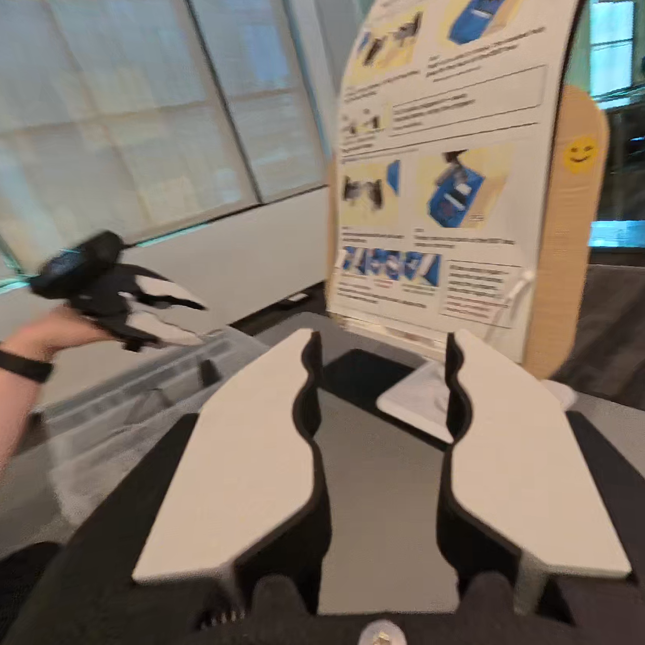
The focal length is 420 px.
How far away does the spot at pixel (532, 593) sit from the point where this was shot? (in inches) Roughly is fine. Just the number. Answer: 2
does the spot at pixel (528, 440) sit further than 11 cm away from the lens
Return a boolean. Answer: false
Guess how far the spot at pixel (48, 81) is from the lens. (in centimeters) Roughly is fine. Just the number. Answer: 266
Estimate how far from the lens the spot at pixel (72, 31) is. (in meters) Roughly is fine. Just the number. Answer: 2.68
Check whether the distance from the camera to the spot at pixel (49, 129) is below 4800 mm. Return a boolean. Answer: true
